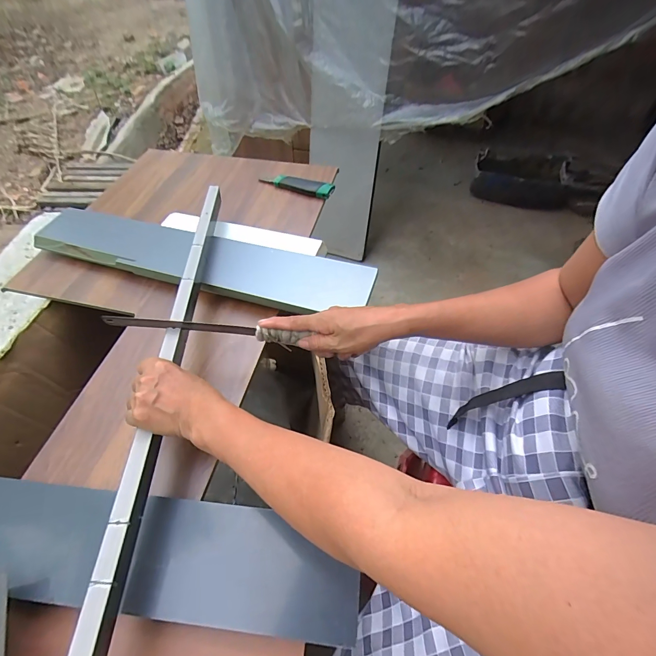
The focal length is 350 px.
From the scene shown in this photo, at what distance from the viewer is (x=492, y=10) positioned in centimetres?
85.9

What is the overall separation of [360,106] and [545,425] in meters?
1.15

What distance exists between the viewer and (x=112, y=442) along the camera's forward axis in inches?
16.51

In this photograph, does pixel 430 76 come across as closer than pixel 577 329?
No

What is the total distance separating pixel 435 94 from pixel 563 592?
1.25 metres

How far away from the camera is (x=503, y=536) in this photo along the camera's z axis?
0.15m

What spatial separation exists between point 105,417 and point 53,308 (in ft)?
0.85

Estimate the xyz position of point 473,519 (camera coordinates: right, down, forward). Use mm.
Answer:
(69, 91, 164)

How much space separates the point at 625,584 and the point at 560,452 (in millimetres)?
220

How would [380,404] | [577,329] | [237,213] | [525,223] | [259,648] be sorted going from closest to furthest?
[577,329] → [259,648] → [380,404] → [237,213] → [525,223]

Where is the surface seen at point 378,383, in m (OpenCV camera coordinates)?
(0.079, 0.088, 0.544)

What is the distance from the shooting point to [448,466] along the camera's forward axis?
17.30 inches

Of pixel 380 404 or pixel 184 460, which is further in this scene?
pixel 380 404

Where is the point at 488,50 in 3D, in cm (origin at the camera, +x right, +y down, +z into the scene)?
(44.1, -76.1, 94.6)

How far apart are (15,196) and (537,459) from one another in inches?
114.31

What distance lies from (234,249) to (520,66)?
0.97m

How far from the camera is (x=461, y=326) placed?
0.39 meters

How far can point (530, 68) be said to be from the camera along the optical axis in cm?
94.5

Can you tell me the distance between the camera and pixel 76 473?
39.6 centimetres

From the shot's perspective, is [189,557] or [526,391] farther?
[526,391]

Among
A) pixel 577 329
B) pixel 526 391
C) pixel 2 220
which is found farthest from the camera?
pixel 2 220

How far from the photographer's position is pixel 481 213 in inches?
66.11

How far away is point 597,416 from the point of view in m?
0.22
